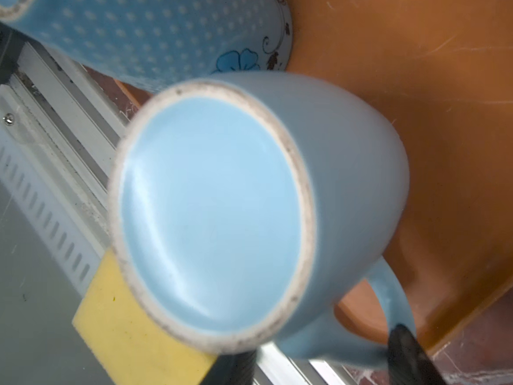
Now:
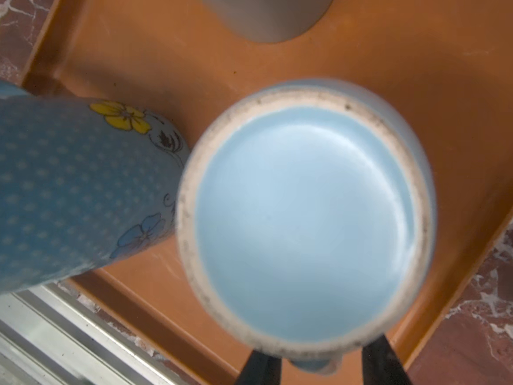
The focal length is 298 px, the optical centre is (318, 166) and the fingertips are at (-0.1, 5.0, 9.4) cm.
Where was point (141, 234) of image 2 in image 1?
[236, 68]
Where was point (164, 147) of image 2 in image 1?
out of view
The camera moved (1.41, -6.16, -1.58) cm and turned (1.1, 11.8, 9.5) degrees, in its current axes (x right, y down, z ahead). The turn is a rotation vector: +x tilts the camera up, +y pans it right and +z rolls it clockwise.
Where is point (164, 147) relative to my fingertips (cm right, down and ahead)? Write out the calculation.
In image 1: out of view, so can't triangulate
Estimated depth ~ 15.4 cm
Right of the camera = (x - centre x) * depth / focal length = (164 - 318) * 15.4 / 298 = -8.0 cm
Down from the camera = (y - centre y) * depth / focal length = (147 - 166) * 15.4 / 298 = -1.0 cm
From the fingertips = (right, down, depth) - fingertips = (-8.0, -1.0, 15.4) - (-0.1, 5.0, 9.4) = (-7.9, -6.0, 6.0) cm
Between the fingers? no
